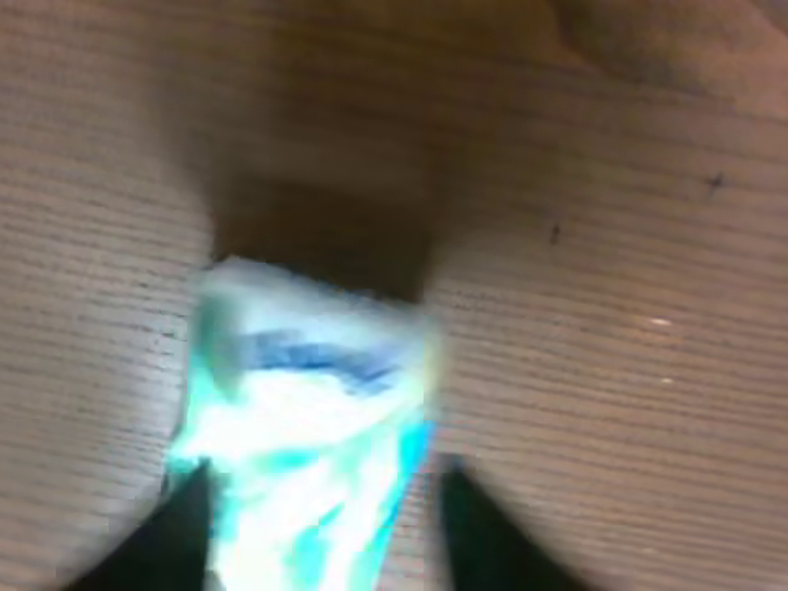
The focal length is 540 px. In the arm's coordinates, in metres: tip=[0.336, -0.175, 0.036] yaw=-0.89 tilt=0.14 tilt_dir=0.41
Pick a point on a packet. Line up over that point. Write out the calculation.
Packet: pixel (311, 429)
Going straight down, the gripper lands at: (315, 437)
Gap right in the image ~ -0.001 m
Gap up in the image ~ 0.002 m
Image right, in the arm's axes = (cos(yaw), sin(yaw)) = (cos(-0.89), sin(-0.89)) = (0.629, -0.777)
Image up, in the arm's axes = (-sin(yaw), cos(yaw)) = (0.777, 0.629)
Move = gap right * image right + gap up * image up = -0.001 * (0.629, -0.777) + 0.002 * (0.777, 0.629) = (0.001, 0.002) m
Goal = tip + move = (0.336, -0.175) + (0.001, 0.002) = (0.337, -0.173) m
Length of the move = sqrt(0.001**2 + 0.002**2) = 0.002 m
Lined up to begin with (within 0.02 m)? 0.002 < 0.02, so yes
